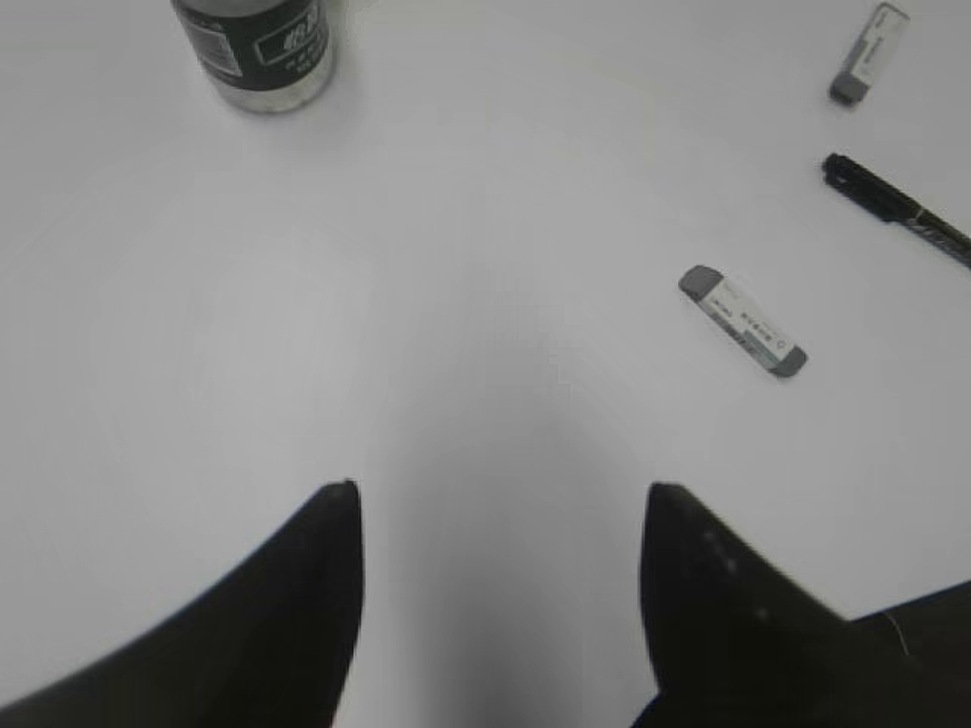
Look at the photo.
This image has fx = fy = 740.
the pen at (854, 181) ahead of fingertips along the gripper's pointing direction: 10.5 in.
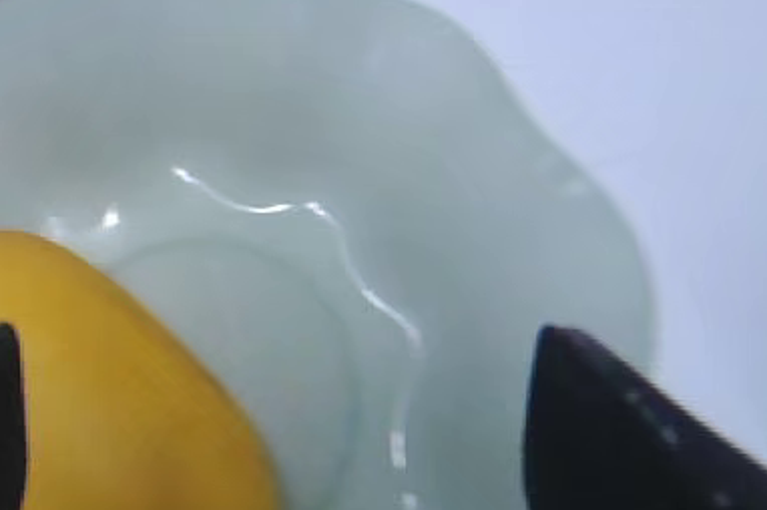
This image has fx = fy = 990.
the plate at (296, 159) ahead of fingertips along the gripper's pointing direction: 6.2 in.
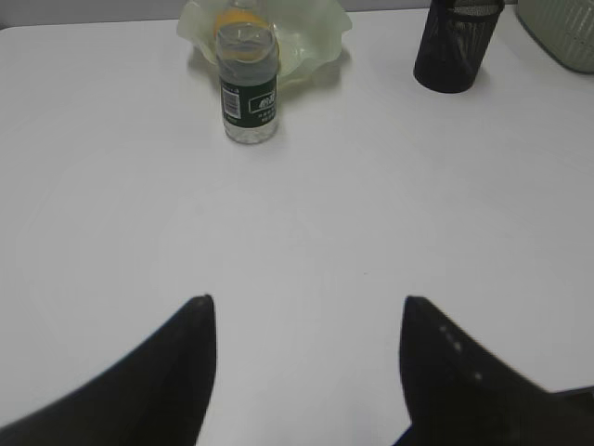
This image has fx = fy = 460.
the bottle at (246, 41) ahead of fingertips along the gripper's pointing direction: 13.8 in.
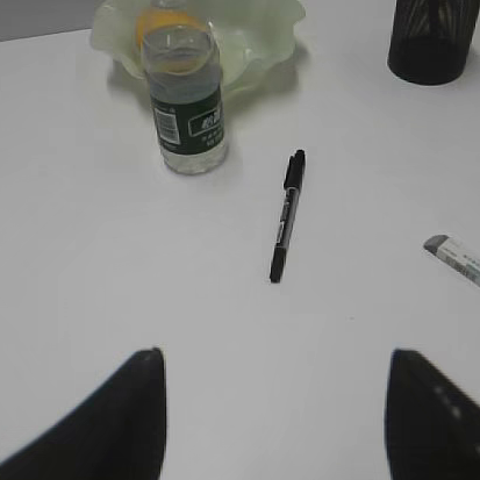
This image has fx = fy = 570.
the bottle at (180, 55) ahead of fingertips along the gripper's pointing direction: 13.6 in.
